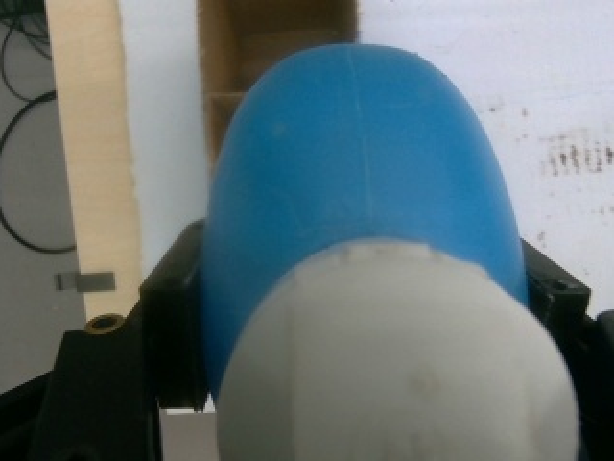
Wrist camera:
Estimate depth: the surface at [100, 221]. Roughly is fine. 46 cm.
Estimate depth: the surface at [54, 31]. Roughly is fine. 45 cm.
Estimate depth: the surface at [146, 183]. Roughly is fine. 44 cm.
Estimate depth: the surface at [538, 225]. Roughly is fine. 42 cm.
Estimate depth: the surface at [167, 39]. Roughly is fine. 43 cm.
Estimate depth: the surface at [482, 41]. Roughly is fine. 41 cm.
